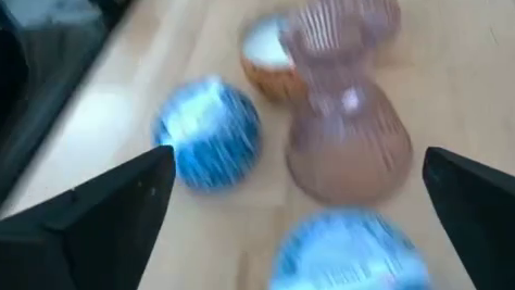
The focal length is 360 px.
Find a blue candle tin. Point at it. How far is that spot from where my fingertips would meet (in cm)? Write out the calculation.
Where the fingertips would meet: at (305, 164), depth ≈ 10.9 cm
Blue candle tin: at (208, 122), depth ≈ 18.4 cm
Forward = object depth − fingertip depth = 18.4 − 10.9 = 7.5 cm
Right of the fingertips ≈ -4.3 cm
Down from the fingertips ≈ -0.9 cm
Distance = √(forward² + right² + down²) = √(7.5² + (-4.3)² + (-0.9)²) = 8.7 cm
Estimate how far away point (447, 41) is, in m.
0.232
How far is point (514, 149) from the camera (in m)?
0.177
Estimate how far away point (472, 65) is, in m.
0.215
